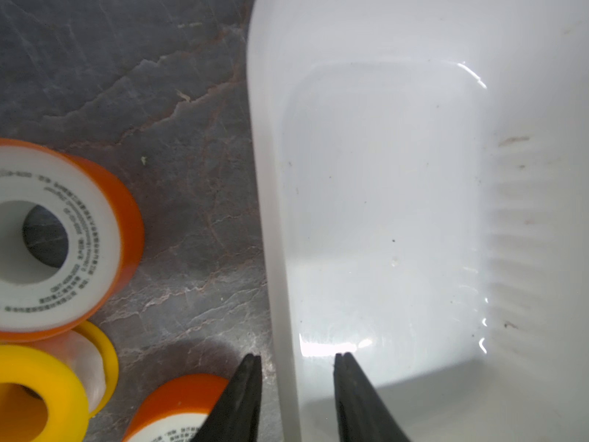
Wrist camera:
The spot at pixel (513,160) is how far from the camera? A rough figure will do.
138 mm.
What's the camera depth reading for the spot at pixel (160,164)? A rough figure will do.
121 mm.
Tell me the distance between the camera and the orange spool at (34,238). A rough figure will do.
113 mm.
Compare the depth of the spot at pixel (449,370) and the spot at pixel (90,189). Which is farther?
The spot at pixel (449,370).
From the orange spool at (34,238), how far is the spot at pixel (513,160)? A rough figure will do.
246 mm.
